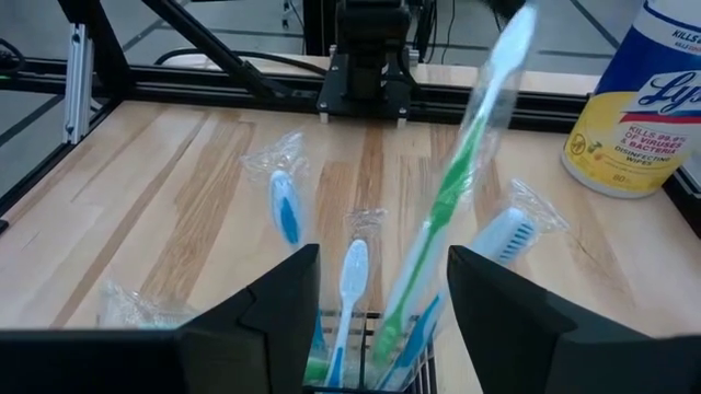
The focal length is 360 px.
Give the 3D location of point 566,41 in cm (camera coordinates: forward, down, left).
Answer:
(290.0, -130.2, -178.3)

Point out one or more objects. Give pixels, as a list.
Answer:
- green-handled wrapped toothbrush [460,187]

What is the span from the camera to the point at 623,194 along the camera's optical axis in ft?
1.295

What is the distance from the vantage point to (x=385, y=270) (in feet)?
1.093

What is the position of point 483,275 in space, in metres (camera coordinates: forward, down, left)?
(0.082, 0.018, -0.031)

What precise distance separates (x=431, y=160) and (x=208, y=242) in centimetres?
27.5

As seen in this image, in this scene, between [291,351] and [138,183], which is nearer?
[291,351]

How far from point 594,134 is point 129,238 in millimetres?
502

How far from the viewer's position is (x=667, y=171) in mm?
370

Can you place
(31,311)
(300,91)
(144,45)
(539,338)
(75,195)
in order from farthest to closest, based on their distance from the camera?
(144,45) > (300,91) > (75,195) > (31,311) > (539,338)

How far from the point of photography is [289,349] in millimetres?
74

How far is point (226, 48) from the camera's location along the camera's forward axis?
462 mm

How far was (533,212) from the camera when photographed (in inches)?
15.10

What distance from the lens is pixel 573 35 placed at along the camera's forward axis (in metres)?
2.973

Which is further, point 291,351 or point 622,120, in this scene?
point 622,120

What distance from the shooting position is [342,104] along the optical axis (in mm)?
486

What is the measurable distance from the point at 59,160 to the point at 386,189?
0.399m

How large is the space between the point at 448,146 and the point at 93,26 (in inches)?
19.12
